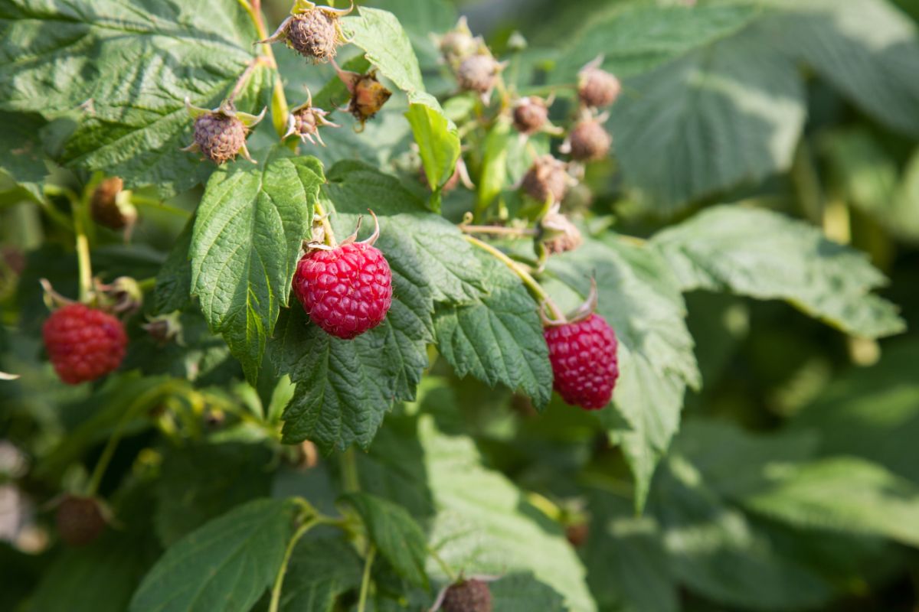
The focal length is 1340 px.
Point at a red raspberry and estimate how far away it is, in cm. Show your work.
Pixel: (345, 288)
Opposite edges: (293, 278), (391, 297)
Apparent size = √((391 − 293)² + (297 − 278)²) = 100 px
Real size ≈ 1.9 cm
Depth = focal length × real size ÷ apparent size = 1340 × 1.9 ÷ 100 = 25.5 cm
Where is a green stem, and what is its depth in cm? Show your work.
Pixel: (82, 252)
Opposite edges: (76, 199), (87, 302)
Apparent size = √((87 − 76)² + (302 − 199)²) = 104 px
Real size ≈ 2.4 cm
Depth = focal length × real size ÷ apparent size = 1340 × 2.4 ÷ 104 = 30.9 cm
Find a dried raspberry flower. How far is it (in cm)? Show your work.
Pixel: (221, 131)
Opposite edges: (194, 129), (247, 134)
Apparent size = √((247 − 194)² + (134 − 129)²) = 53 px
Real size ≈ 1.0 cm
Depth = focal length × real size ÷ apparent size = 1340 × 1.0 ÷ 53 = 25.3 cm
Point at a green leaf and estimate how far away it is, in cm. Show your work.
Pixel: (639, 345)
Opposite edges: (616, 239), (642, 505)
Apparent size = √((642 − 616)² + (505 − 239)²) = 267 px
Real size ≈ 6.1 cm
Depth = focal length × real size ÷ apparent size = 1340 × 6.1 ÷ 267 = 30.6 cm
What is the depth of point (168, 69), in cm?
27.9
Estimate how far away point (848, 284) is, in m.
0.36
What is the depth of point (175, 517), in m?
0.33
